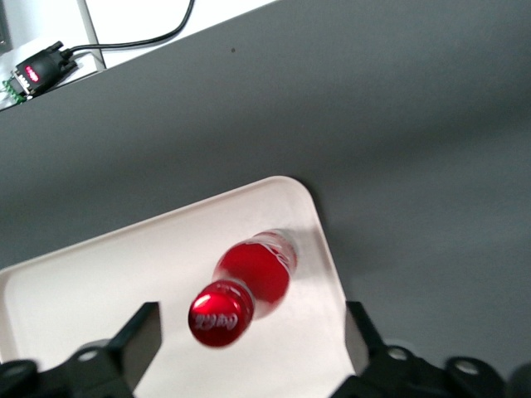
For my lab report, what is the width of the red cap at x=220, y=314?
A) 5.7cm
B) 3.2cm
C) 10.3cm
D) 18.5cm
B
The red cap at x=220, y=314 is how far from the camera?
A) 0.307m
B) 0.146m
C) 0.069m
B
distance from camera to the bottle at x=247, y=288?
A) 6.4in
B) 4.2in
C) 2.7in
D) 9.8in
A
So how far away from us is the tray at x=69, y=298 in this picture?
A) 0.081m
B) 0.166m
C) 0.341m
C
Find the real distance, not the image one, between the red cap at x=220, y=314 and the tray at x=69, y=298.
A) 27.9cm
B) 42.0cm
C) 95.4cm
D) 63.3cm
A
